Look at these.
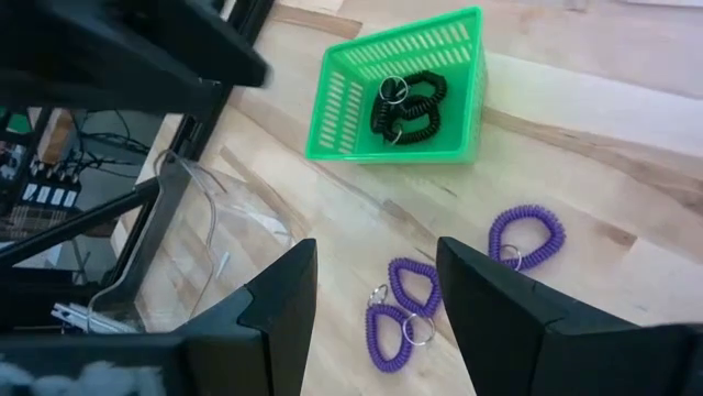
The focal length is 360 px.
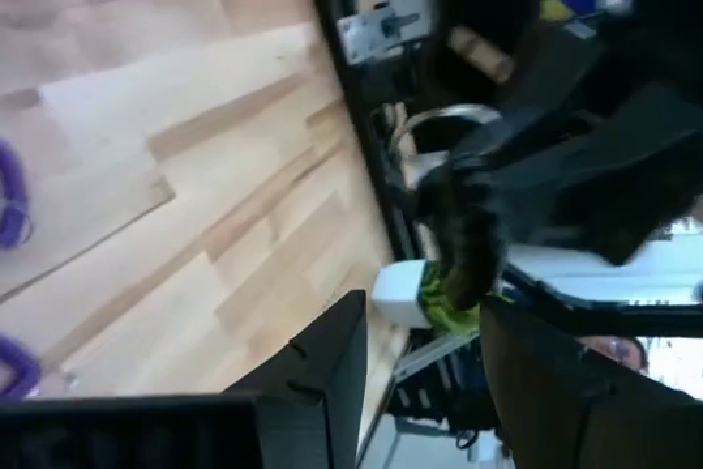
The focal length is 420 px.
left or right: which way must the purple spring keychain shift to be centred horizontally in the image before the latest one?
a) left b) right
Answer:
a
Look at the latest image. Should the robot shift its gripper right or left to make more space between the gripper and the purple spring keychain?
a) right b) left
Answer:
a
